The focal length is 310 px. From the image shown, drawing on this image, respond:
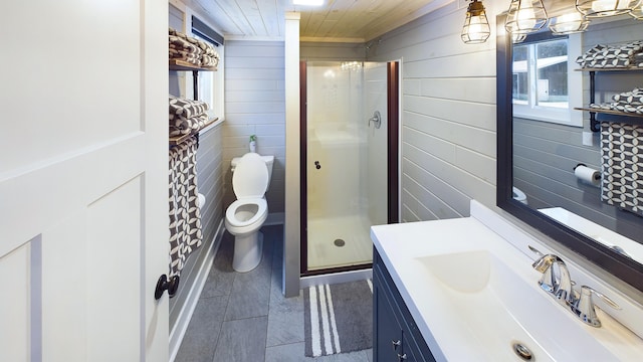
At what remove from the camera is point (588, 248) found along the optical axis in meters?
0.93

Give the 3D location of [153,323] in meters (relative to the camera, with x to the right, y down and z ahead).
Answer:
(-0.46, 0.39, 0.85)

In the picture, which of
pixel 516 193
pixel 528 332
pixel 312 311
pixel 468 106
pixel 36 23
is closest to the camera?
pixel 36 23

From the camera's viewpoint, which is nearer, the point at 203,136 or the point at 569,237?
the point at 569,237

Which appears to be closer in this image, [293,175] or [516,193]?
[516,193]

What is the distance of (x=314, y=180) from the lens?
2910 millimetres

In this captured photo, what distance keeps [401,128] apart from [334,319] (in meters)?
1.46

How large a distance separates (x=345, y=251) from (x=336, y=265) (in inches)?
8.7

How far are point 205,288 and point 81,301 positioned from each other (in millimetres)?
2080

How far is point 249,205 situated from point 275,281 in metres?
0.76

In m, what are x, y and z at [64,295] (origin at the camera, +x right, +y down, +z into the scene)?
(-0.40, 0.18, 0.48)

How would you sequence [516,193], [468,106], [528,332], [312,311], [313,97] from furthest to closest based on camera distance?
[313,97] → [312,311] → [468,106] → [516,193] → [528,332]

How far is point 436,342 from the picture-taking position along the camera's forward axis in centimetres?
81

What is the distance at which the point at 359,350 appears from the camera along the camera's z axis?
1.85 meters

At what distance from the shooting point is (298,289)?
238 cm

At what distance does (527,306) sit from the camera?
3.37 ft

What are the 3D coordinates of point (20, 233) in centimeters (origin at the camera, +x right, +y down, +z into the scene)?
(-38, 7, 39)

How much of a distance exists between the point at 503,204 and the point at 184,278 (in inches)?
73.6

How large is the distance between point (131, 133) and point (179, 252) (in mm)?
894

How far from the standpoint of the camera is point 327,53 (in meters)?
3.41

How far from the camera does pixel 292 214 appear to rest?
2.31 m

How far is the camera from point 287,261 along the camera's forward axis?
7.70 feet

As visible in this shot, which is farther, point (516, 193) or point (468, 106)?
point (468, 106)
